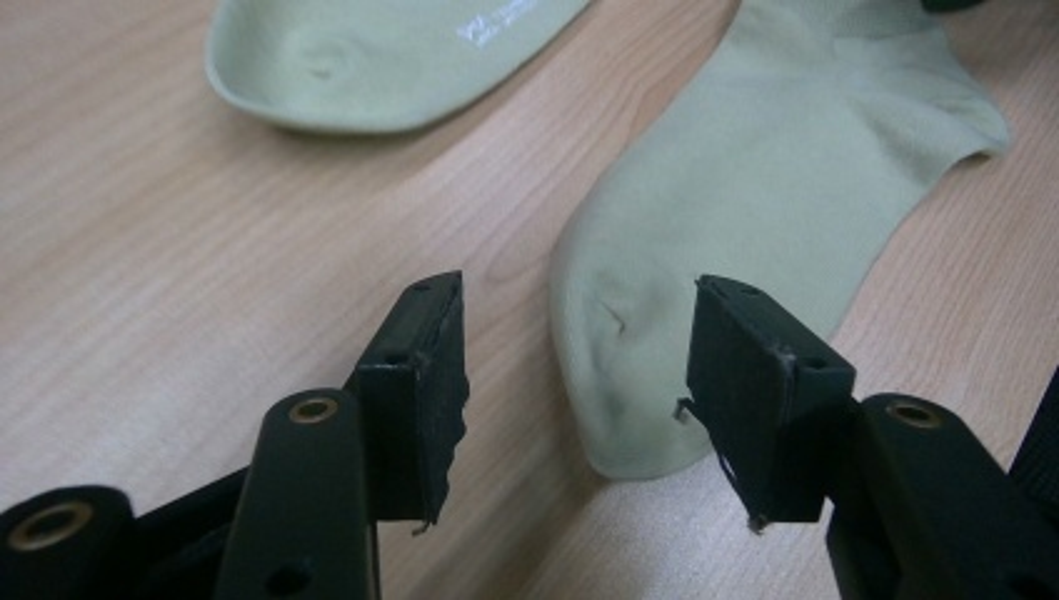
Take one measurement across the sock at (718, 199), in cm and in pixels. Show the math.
Physical size ≈ 7.3 cm
Edges: (648, 133), (841, 314)
Apparent size = √((841 - 648)² + (314 - 133)²) = 265 px
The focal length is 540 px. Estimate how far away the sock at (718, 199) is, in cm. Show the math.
Distance from the camera = focal length × physical size / apparent size = 540 × 7.3 / 265 = 14.9 cm
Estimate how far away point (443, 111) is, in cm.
15.3
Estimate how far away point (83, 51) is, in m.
0.150
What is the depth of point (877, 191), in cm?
15.7
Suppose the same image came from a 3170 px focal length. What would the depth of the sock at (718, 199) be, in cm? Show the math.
Distance from the camera = focal length × physical size / apparent size = 3170 × 7.3 / 265 = 87.3 cm
